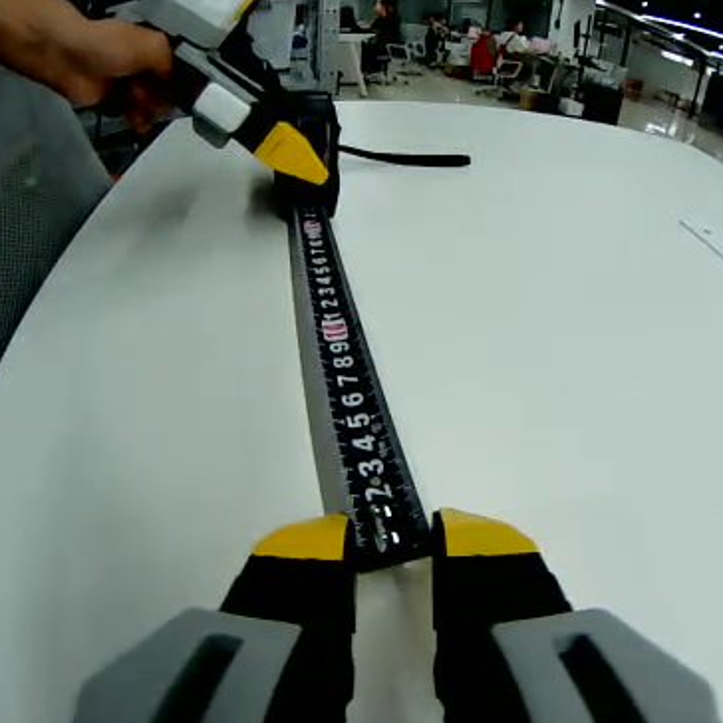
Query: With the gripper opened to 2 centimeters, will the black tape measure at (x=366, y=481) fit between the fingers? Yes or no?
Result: no
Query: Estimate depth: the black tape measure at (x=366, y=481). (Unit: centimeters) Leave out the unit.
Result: 12.8
